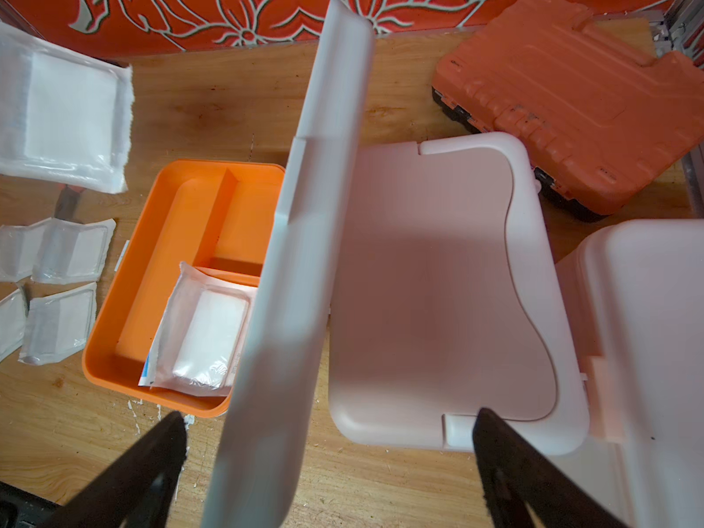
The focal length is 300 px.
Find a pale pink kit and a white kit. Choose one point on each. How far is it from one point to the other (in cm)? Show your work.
Pale pink kit: pixel (429, 283), depth ≈ 20.5 cm
White kit: pixel (671, 342), depth ≈ 16.7 cm
Offset in the image plane ≈ 12.7 cm
Depth offset = 20.5 − 16.7 = 3.8 cm
Distance = √(offset in the image plane² + depth offset²) = √(12.7² + 3.8²) = 13.3 cm
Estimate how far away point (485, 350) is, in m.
0.183
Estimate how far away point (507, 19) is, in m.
0.396
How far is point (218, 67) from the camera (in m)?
0.573
